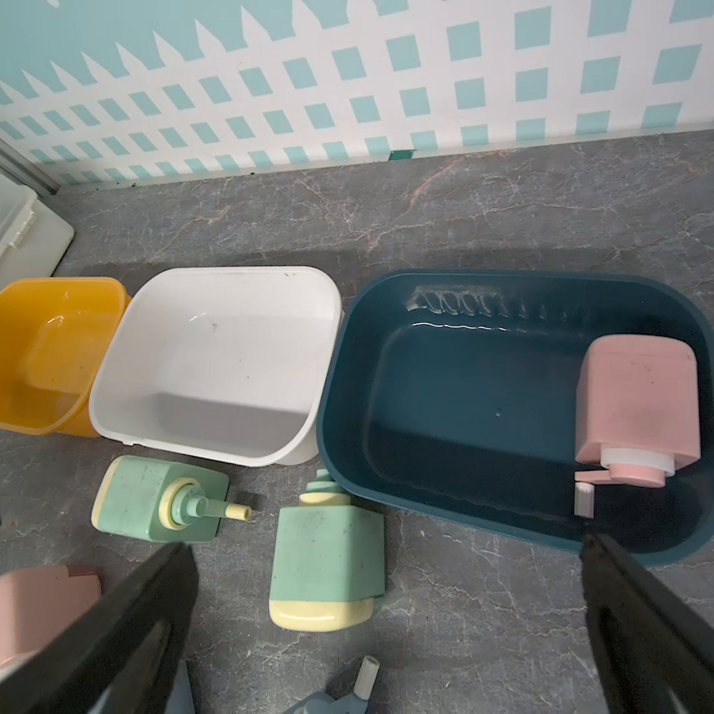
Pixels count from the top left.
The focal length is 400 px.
Question: Judging by the photo, is the white storage box at x=219, y=353 left of the gripper fingertips or right of them?
Answer: left

Question: To close up the space between the gripper and the dark blue tub at x=445, y=422, which way should the gripper move sideways?
Answer: right

